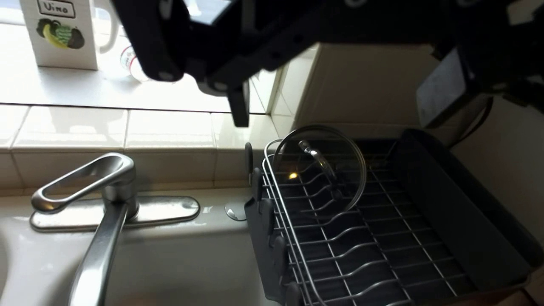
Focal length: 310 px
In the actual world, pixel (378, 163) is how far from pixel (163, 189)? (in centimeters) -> 44.1 centimeters
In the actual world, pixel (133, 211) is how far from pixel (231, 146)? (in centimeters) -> 19.7 centimeters
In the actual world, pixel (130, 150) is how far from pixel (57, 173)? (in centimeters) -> 11.9 centimeters
